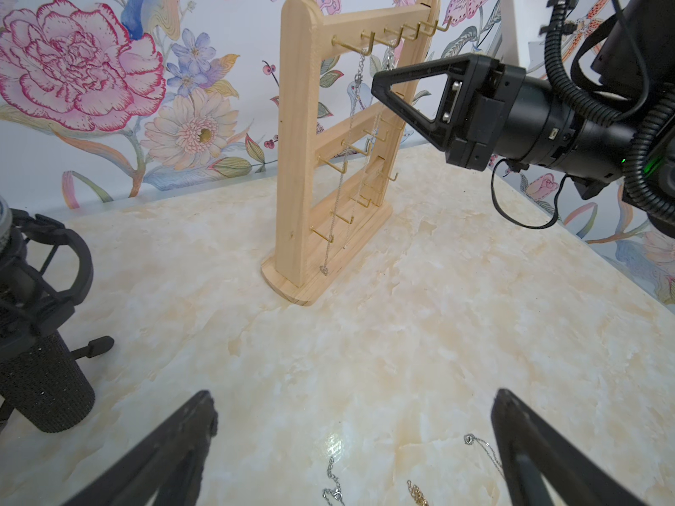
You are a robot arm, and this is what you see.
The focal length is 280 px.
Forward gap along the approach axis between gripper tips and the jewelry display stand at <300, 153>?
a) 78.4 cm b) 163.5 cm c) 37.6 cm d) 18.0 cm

d)

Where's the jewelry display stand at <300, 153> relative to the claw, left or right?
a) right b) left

b)

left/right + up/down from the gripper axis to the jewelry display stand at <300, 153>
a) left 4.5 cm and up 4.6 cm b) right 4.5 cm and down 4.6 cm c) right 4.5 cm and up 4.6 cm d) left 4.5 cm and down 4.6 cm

a)

